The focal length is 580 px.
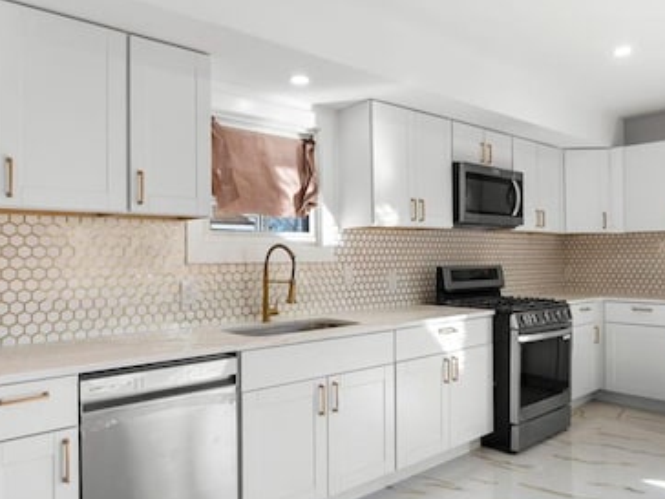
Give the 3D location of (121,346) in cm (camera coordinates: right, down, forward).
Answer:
(-87, 40, 245)

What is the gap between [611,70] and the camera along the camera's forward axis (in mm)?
3978

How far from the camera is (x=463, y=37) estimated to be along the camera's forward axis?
11.4 feet

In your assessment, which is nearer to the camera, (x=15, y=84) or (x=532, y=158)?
(x=15, y=84)

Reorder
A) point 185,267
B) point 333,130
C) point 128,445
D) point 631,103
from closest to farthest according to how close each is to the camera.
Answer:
point 128,445
point 185,267
point 333,130
point 631,103

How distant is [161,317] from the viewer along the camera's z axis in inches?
117

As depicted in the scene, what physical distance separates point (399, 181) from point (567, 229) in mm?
2183

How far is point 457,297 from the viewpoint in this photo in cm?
433

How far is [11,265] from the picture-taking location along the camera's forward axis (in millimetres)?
2516

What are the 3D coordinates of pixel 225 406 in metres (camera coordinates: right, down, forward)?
(-0.44, 0.66, 2.46)

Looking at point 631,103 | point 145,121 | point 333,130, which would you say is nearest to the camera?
point 145,121

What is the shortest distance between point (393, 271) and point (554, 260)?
92.3 inches

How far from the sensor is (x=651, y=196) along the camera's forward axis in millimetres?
4770

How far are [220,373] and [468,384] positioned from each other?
1.83 meters

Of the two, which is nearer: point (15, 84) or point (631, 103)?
point (15, 84)

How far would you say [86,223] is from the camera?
274 cm

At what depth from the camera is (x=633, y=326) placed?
4697 millimetres

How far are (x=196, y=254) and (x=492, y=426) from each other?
7.37 feet

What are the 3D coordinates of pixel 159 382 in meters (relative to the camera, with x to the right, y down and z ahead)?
(-0.66, 0.52, 2.27)

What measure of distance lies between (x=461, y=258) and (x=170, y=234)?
244 cm

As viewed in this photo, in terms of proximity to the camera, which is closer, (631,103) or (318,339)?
(318,339)

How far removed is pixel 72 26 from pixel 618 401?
4.84 meters

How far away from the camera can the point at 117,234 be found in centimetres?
283
